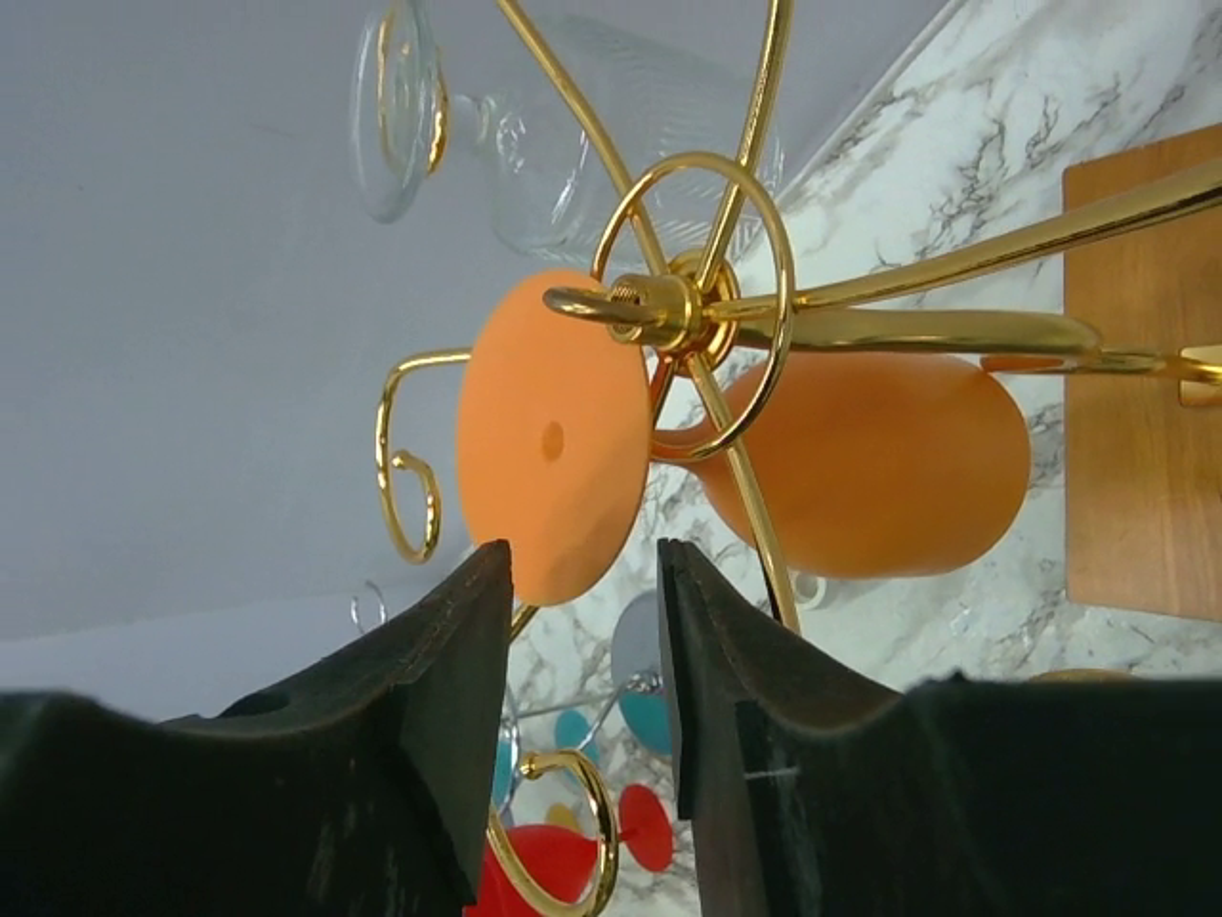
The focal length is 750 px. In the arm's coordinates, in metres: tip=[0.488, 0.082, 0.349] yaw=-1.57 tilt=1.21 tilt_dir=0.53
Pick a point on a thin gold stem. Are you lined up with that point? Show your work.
Thin gold stem: pixel (770, 67)
Spot straight below the gripper: (602, 561)
Error right in the image ≈ 0.047 m
Error up in the image ≈ 0.080 m
Image right, in the arm's axes = (cos(yaw), sin(yaw)) = (cos(-1.57), sin(-1.57)) = (0.001, -1.000)
Image up, in the arm's axes = (-sin(yaw), cos(yaw)) = (1.000, 0.001)
Move = error right × image right + error up × image up = 0.047 × (0.001, -1.000) + 0.080 × (1.000, 0.001) = (0.080, -0.047) m
Target = tip + move = (0.488, 0.082) + (0.080, -0.047) = (0.568, 0.035) m
Length of the move = √(0.080² + (-0.047)²) = 0.093 m
Lined up (within 0.02 m)? 0.093 ≥ 0.02, so no
